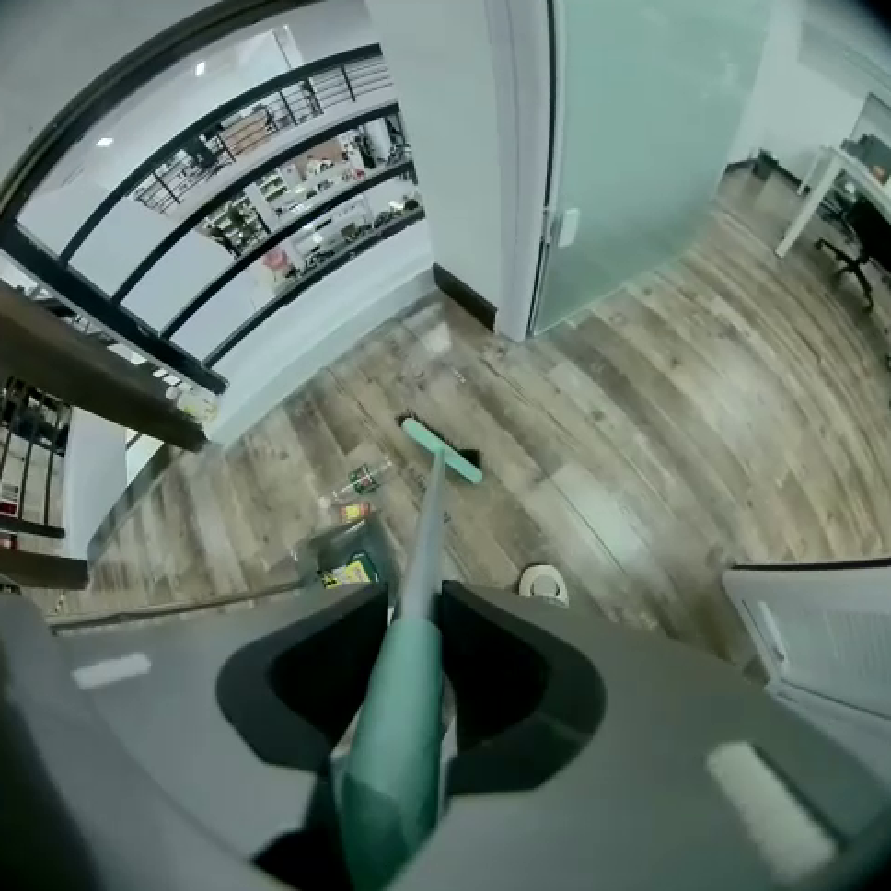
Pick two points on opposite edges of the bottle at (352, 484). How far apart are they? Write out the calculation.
Actual size ~ 25.5 cm
Edges: (319, 502), (393, 464)
Size in pixels = sqrt((393 - 319)**2 + (502 - 464)**2) = 83 px
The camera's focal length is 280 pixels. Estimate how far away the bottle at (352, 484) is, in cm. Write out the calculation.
Distance from the camera = focal length * actual size / size in pixels = 280 * 25.5 / 83 = 86.0 cm
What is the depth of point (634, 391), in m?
0.702
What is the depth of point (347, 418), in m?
0.880
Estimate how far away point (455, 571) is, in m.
0.671
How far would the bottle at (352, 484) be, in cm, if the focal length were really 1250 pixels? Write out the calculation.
Distance from the camera = focal length * actual size / size in pixels = 1250 * 25.5 / 83 = 384.0 cm
